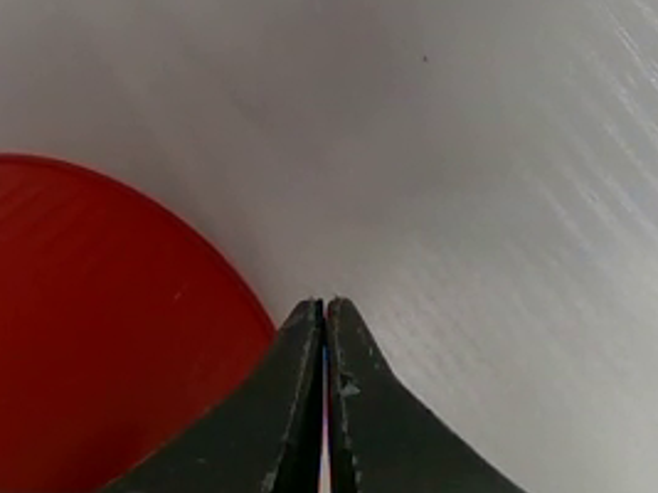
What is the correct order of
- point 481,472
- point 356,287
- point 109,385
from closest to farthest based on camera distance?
point 481,472 → point 109,385 → point 356,287

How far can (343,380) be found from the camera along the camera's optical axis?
0.371 feet

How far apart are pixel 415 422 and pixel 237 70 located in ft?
0.260

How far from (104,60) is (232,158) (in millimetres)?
28

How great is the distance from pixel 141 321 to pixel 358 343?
0.044m

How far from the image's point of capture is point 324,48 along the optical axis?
0.153 meters

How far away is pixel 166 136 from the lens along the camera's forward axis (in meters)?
0.169

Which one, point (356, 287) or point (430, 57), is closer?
point (430, 57)

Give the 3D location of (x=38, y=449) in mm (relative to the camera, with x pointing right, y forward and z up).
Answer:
(-38, 129, -27)

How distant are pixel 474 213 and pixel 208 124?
0.048 meters

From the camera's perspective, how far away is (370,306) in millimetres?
172

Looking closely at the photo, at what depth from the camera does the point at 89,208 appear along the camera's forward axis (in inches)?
6.69

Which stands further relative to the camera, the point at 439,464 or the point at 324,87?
the point at 324,87

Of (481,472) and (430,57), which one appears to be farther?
(430,57)

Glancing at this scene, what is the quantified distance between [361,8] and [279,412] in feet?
0.234

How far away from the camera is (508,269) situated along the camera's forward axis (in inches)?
6.32

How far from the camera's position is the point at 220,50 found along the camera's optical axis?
15.8cm

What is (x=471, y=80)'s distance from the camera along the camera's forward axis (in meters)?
0.148

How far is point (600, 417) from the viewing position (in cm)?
16.8

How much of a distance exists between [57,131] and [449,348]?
0.081 metres

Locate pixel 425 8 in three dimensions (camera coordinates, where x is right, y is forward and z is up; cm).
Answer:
(1.5, 14.5, 3.6)

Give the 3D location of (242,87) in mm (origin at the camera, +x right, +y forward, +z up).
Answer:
(-14, 160, 27)

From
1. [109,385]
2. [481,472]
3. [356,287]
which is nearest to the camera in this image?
[481,472]
